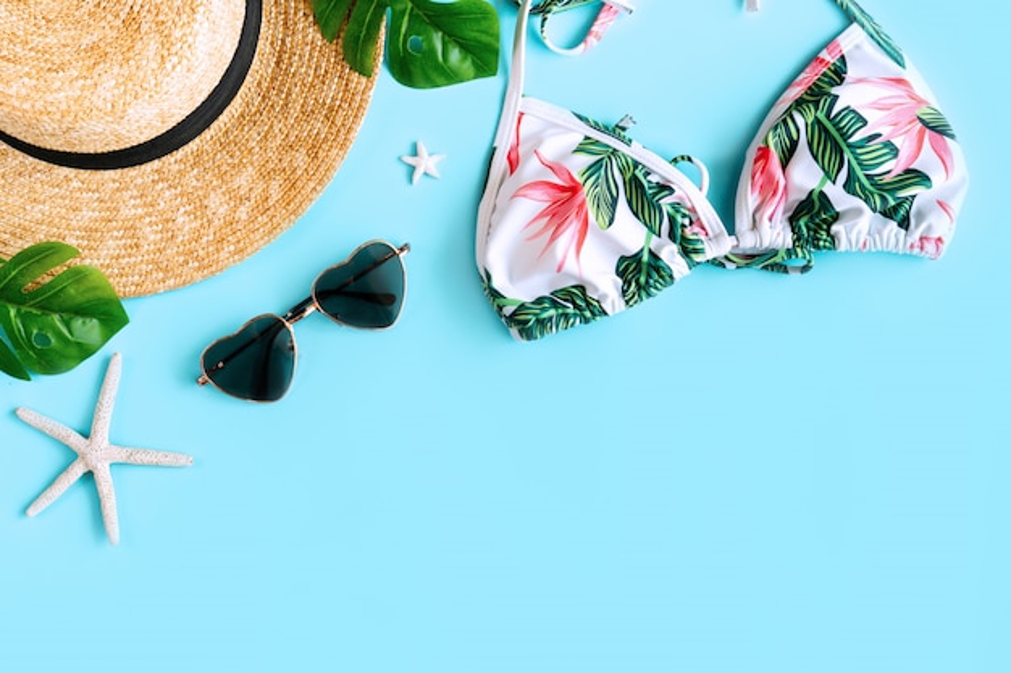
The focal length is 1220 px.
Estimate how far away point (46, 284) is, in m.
0.651
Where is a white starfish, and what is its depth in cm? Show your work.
Position in the image: (96, 452)
Edge pixels: (109, 539), (115, 354)
Span in the image = √((115 - 109)² + (539 - 354)²) = 185 px
True span ≈ 10.9 cm
Distance = focal length · true span / span in the image = 1220 · 10.9 / 185 = 71.9 cm
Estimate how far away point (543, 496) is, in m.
0.750
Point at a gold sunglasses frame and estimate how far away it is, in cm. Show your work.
Position in the image: (309, 310)
Edge pixels: (197, 384), (409, 249)
Span in the image = √((409 - 197)² + (384 - 249)²) = 251 px
True span ≈ 14.8 cm
Distance = focal length · true span / span in the image = 1220 · 14.8 / 251 = 71.9 cm
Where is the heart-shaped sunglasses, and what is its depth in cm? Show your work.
Position in the image: (276, 336)
Edge pixels: (201, 384), (409, 249)
Span in the image = √((409 - 201)² + (384 - 249)²) = 248 px
True span ≈ 14.6 cm
Distance = focal length · true span / span in the image = 1220 · 14.6 / 248 = 71.8 cm
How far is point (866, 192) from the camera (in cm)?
70.0
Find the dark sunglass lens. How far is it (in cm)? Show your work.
Position in the image: (254, 360)
Edge pixels: (209, 378), (294, 342)
Span in the image = √((294 - 209)² + (378 - 342)²) = 92 px
True span ≈ 5.4 cm
Distance = focal length · true span / span in the image = 1220 · 5.4 / 92 = 71.6 cm
